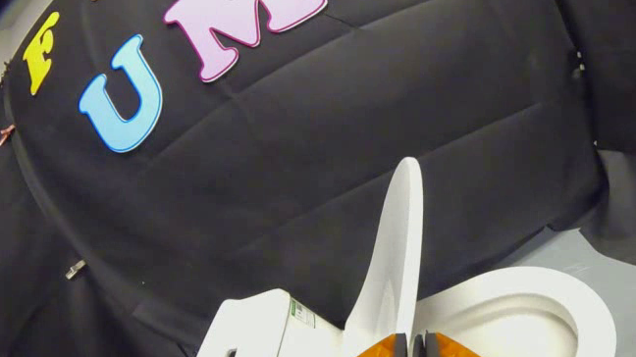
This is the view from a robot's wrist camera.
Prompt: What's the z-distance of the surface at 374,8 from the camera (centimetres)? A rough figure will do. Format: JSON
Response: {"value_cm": 67}

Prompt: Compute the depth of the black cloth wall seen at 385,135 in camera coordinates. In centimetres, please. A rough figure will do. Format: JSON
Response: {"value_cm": 81}

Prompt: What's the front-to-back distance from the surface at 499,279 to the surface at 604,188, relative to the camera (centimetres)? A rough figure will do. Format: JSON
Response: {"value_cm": 35}

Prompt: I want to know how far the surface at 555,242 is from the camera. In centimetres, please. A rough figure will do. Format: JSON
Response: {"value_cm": 97}

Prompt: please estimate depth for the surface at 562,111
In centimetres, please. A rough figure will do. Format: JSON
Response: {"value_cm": 73}

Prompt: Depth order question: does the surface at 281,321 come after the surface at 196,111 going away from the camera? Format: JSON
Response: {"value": false}

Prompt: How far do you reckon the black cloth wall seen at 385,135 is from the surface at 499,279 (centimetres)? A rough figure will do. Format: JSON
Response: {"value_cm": 50}

